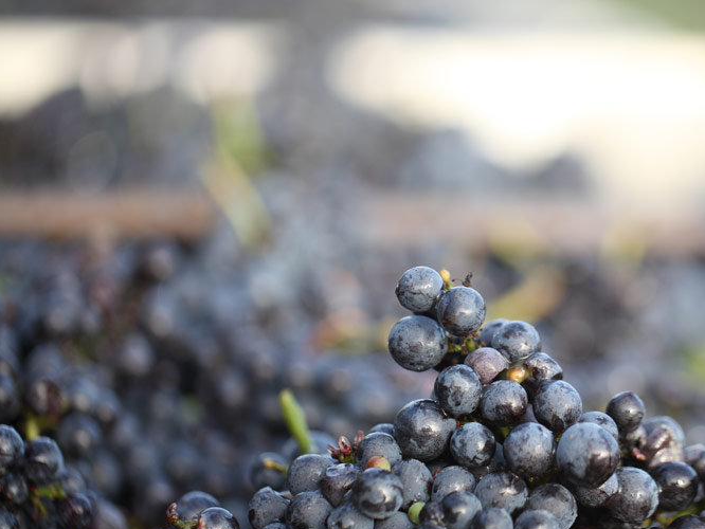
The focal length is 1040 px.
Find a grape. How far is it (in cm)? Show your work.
Pixel: (588, 455)
Edge pixels: (567, 429), (607, 479)
Apparent size = √((607 − 567)² + (479 − 429)²) = 64 px
True size ≈ 1.3 cm
Distance = focal length × true size ÷ apparent size = 1040 × 1.3 ÷ 64 = 21.1 cm
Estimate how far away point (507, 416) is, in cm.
22.6
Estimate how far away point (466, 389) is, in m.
0.225
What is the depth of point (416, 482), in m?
0.223
